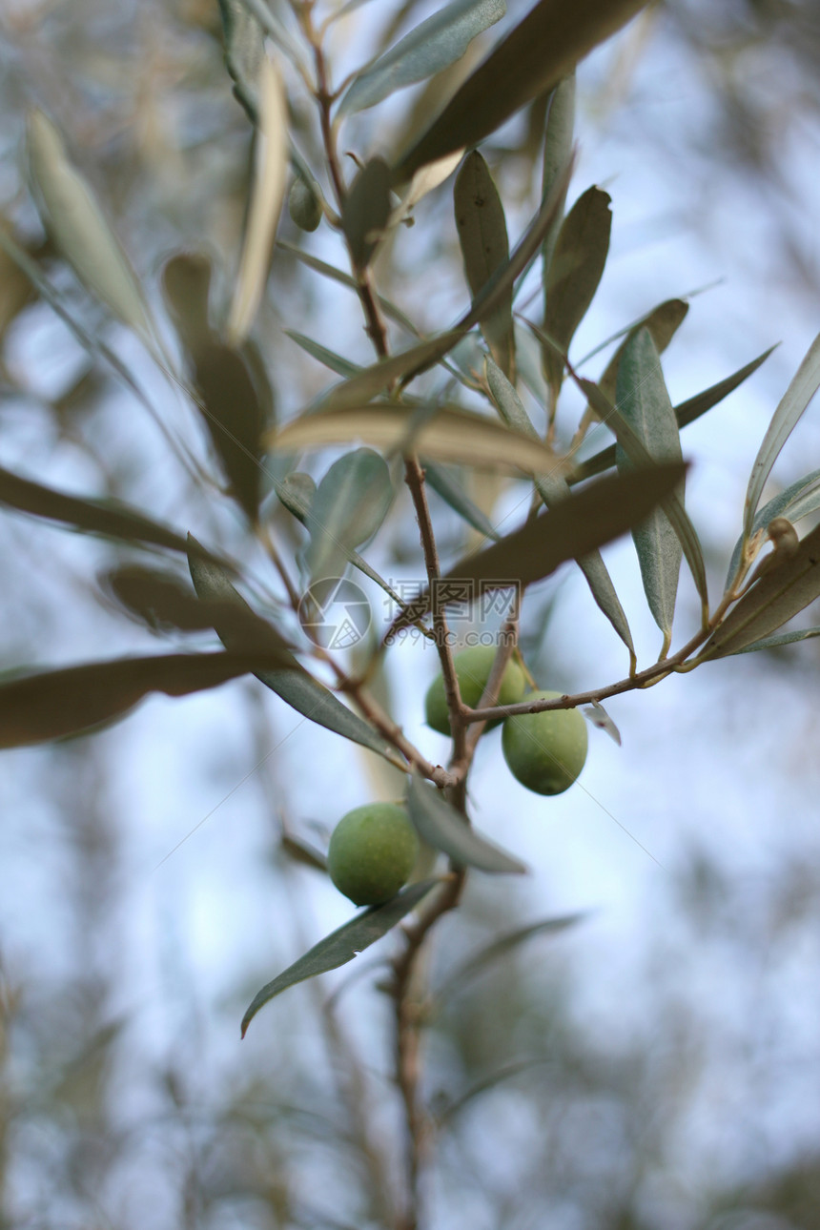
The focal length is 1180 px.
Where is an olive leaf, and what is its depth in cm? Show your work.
Position in the image: (661, 446)
Edge pixels: (641, 329), (666, 648)
Span in pixels = √((666 − 641)² + (648 − 329)²) = 320 px
True span ≈ 5.4 cm
Depth = focal length × true span ÷ span in pixels = 1180 × 5.4 ÷ 320 = 19.9 cm
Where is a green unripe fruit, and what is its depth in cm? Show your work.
Position in the image: (373, 852)
Edge pixels: (354, 902), (390, 804)
Span in pixels = √((390 − 354)² + (902 − 804)²) = 104 px
True span ≈ 1.9 cm
Depth = focal length × true span ÷ span in pixels = 1180 × 1.9 ÷ 104 = 21.6 cm
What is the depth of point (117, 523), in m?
0.147
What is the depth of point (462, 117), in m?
0.167
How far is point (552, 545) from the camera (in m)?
0.143
